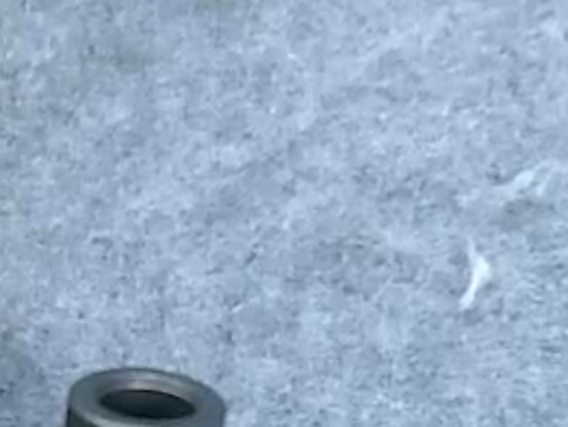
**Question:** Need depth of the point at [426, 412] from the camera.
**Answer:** 18.1 cm

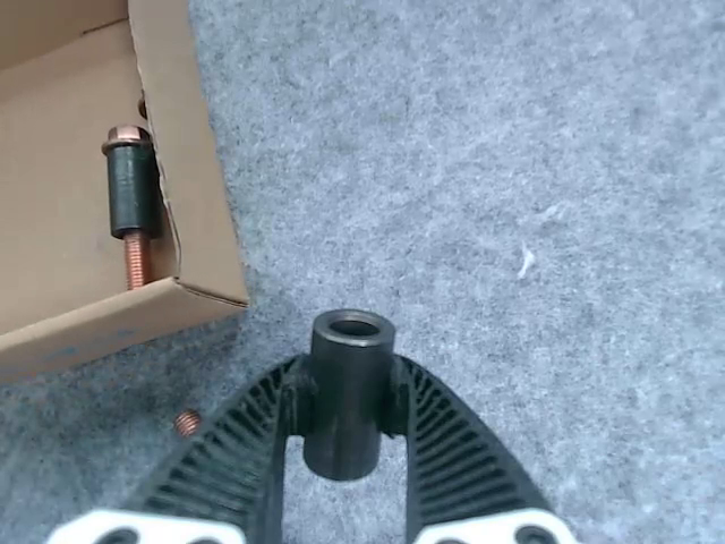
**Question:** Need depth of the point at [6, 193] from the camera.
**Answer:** 23.1 cm

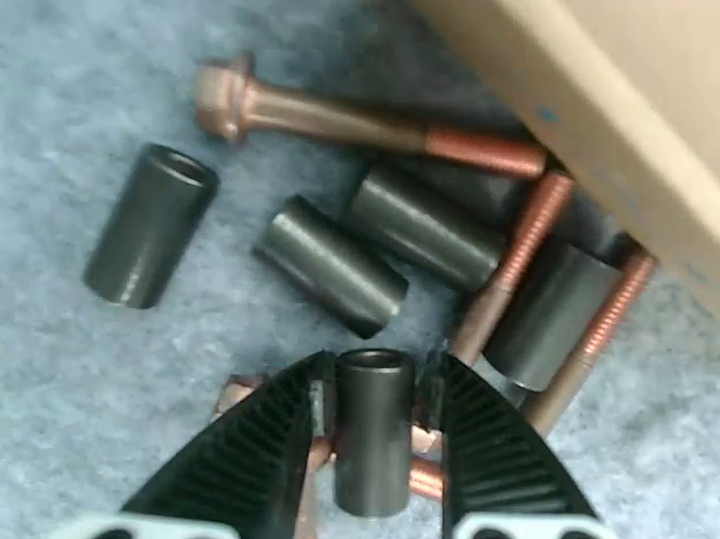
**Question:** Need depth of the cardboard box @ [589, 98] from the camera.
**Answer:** 6.6 cm

